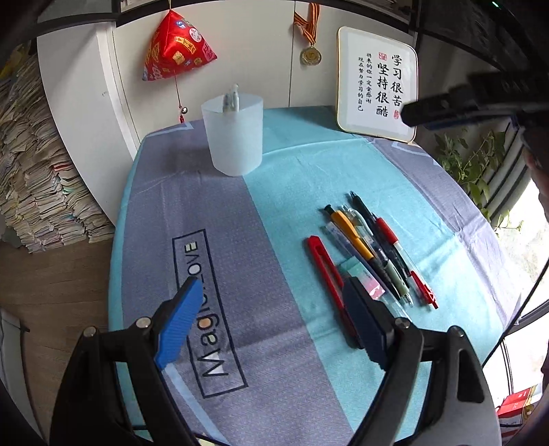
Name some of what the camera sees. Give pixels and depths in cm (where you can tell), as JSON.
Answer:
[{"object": "red utility knife", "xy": [326, 270], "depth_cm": 19.0}, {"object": "orange-and-black pen", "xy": [353, 236], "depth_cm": 21.2}, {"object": "red gel pen", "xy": [387, 230], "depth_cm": 21.6}, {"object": "red hanging ornament", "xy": [176, 51]}, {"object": "frosted plastic cup", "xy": [234, 135], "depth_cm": 23.2}, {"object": "framed calligraphy board", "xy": [377, 83], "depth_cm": 31.7}]

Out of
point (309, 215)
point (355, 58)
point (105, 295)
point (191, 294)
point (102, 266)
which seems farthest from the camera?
point (102, 266)

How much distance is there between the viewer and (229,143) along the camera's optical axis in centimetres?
23.9

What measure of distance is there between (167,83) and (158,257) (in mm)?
543

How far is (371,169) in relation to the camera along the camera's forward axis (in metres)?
0.30

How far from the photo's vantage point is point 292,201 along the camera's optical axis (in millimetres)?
250

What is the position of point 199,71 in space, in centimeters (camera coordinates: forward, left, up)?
(45.7, 21.7, 43.4)

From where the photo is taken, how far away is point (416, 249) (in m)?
0.21

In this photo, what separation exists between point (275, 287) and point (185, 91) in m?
0.60

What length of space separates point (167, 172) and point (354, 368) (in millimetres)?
332

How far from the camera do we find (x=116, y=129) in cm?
43.7

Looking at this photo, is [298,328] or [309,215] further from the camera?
[309,215]

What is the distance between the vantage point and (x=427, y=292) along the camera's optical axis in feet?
0.55

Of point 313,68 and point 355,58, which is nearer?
point 355,58

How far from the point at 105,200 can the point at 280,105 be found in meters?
0.73

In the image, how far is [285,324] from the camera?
0.532 feet

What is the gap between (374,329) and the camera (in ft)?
0.23

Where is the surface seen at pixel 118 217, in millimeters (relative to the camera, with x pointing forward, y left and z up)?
(222, 209, 8)
